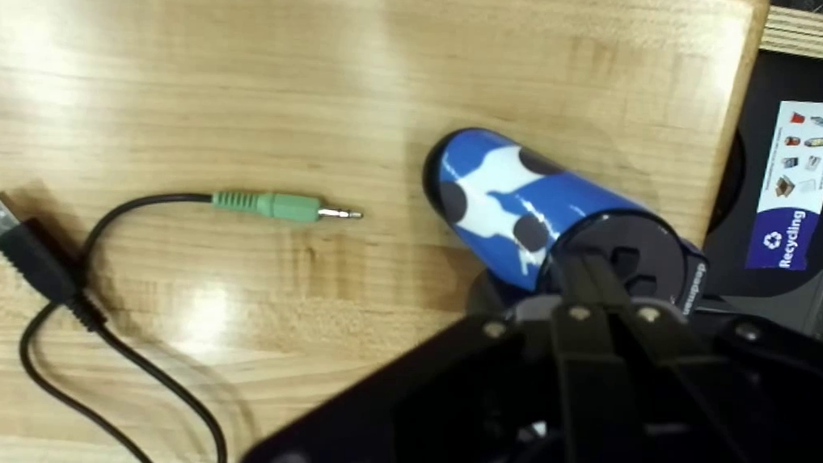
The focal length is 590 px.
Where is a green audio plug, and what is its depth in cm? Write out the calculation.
Location: (268, 205)
Endpoints: (211, 198), (362, 215)
Size in the image = √((362 − 211)² + (215 − 198)²) = 152 px
Actual size ≈ 5.1 cm
Distance = focal length × actual size / size in the image = 590 × 5.1 / 152 = 19.8 cm
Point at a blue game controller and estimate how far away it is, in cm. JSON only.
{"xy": [558, 212], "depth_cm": 16.8}
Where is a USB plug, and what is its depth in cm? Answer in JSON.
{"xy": [36, 261], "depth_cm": 20.5}
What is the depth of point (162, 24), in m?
0.193
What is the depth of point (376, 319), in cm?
22.9
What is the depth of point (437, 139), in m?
0.207
